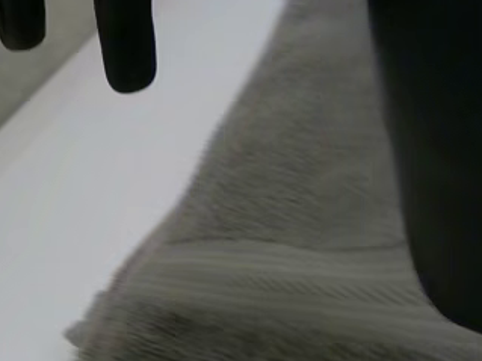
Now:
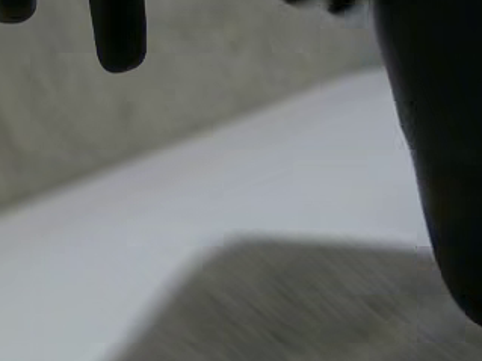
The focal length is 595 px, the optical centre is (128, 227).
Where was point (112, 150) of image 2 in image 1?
[10, 67]
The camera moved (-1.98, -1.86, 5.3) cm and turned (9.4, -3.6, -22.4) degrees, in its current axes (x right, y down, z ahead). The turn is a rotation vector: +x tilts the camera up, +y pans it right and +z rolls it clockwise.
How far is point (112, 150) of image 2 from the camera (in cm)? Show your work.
Match in image 1: (10, 67)
Lens distortion: small
With the camera's turn undone = (10, 67) rotated by (-9.4, 3.6, 22.4) degrees = (99, 142)
Shift in x = 99 - 112 = -13 px
Pixels from centre = 99 - 128 = -29 px
Depth = (focal length * move right - pixels from centre * move ahead) / shift = (595 * (-1.98) - (-29) * 5.3) / (-13) = (-1178.1 - (-153.7)) / (-13) = -1024.4 / (-13) = 78.8 cm
